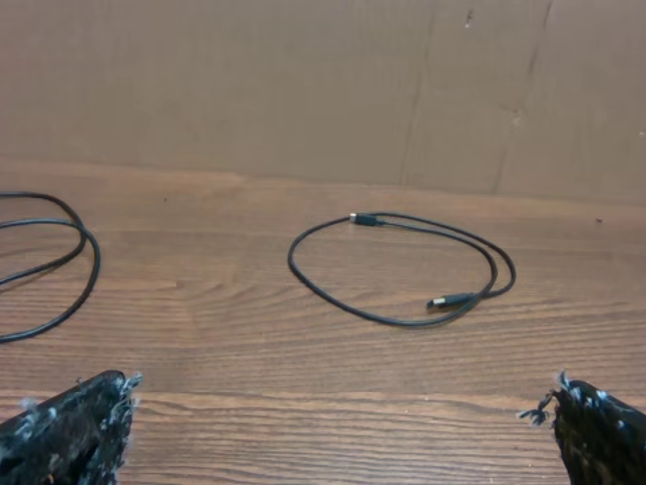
<question>For this image, determine the depth of the spot at [30, 333]. No need to be exact. Reply in plain English.</question>
<answer>Around 33 cm.</answer>
<question>Which is at a greater distance from the camera, the spot at [288, 107] or the spot at [133, 314]? Reply in plain English.</question>
<answer>The spot at [288, 107] is further away.</answer>
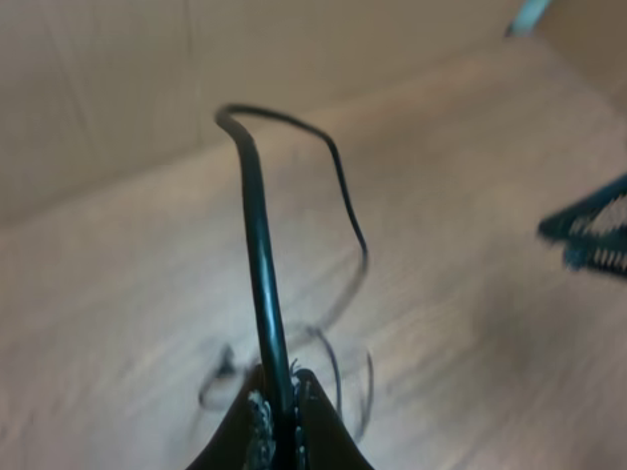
<question>For this image, determine the depth of the spot at [99, 168]. No need to be exact. Reply in plain English.</question>
<answer>Around 59 cm.</answer>
<question>Which is at a greater distance from the camera, the spot at [557, 365] or the spot at [124, 77]? Reply in plain English.</question>
<answer>The spot at [557, 365] is further away.</answer>
